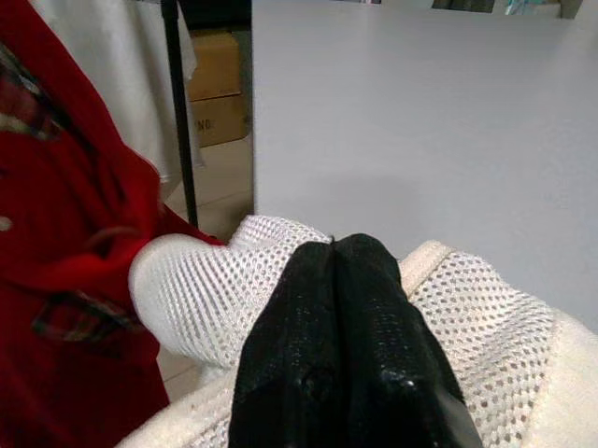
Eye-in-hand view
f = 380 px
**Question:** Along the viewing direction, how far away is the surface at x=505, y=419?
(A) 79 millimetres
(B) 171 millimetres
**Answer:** (A)

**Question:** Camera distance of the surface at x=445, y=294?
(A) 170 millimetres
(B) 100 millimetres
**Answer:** (B)

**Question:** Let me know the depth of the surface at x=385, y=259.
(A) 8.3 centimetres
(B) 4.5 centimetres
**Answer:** (A)

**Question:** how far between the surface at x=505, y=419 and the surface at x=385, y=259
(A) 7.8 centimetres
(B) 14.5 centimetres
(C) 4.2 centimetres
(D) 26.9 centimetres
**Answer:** (C)

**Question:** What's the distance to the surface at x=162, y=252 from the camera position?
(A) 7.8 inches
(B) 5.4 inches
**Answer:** (B)

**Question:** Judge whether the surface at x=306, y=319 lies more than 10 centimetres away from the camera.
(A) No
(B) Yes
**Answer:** (A)

